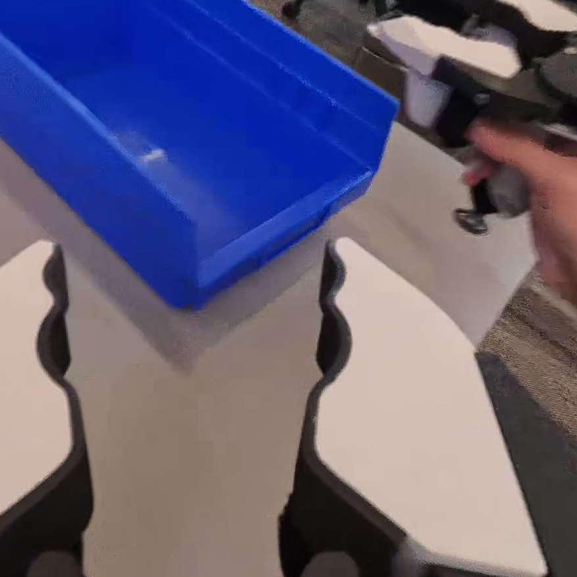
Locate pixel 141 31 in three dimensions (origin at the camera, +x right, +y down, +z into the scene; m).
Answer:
(-0.145, -0.249, 0.488)

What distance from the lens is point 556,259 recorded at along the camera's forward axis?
0.318m

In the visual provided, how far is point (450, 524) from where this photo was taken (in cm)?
6.8

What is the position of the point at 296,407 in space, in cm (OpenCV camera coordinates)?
(0.1, 7.4, 33.8)

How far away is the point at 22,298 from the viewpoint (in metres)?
0.095

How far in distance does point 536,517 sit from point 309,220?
31.9 cm

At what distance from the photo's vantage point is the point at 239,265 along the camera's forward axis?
1.074ft

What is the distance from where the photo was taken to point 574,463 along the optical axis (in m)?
0.079

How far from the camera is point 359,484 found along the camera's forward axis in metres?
0.071

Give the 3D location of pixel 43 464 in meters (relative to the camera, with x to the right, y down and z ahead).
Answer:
(-0.033, 0.023, 0.066)

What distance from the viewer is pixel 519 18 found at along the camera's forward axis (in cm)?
34.7

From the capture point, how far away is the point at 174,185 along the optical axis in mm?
418

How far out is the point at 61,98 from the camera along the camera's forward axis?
28.5 centimetres
